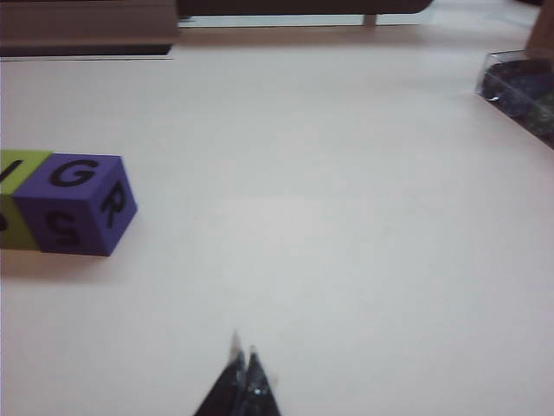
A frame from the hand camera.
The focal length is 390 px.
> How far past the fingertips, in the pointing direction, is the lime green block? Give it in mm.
182mm
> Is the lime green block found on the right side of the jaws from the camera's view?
no
